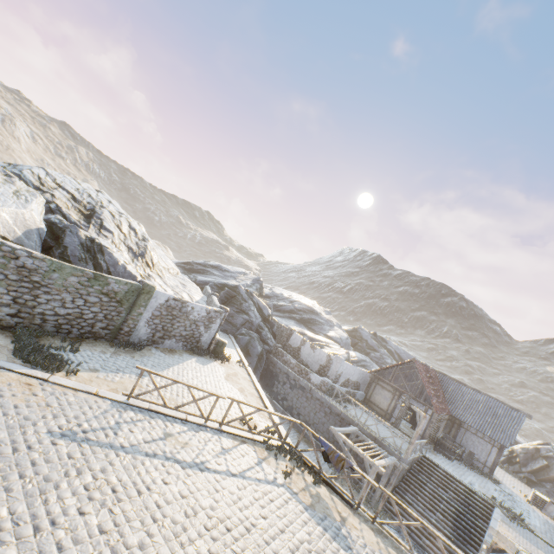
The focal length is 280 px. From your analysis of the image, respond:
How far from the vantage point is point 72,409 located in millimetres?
7949

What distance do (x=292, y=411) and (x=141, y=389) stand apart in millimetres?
15720

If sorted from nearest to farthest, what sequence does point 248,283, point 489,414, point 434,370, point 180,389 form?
point 180,389 → point 489,414 → point 434,370 → point 248,283

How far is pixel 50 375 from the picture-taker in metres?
8.82

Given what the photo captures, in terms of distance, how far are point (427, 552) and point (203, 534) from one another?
52.7ft

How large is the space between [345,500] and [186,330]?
11.3m

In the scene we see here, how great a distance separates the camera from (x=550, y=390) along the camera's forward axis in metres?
76.2

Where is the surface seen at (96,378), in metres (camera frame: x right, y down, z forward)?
(-6.45, 3.63, 9.90)

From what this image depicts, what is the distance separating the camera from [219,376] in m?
15.5

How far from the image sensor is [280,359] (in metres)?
26.5

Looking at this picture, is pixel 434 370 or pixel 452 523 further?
pixel 434 370

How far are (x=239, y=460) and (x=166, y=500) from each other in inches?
125

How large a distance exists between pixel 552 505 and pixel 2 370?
3496 cm

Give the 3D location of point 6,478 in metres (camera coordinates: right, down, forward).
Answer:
(-5.30, 3.95, 5.43)

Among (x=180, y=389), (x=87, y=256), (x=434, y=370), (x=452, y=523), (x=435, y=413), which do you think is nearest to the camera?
(x=180, y=389)

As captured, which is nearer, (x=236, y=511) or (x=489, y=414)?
(x=236, y=511)

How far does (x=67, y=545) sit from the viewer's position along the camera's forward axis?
4.87 m

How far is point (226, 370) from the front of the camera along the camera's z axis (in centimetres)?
1714

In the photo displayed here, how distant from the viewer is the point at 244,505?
762 centimetres

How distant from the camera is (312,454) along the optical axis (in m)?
19.5

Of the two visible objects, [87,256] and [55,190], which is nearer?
[87,256]

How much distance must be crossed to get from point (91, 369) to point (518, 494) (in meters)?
31.8

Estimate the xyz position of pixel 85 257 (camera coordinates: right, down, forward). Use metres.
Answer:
(-9.48, -0.96, 13.70)
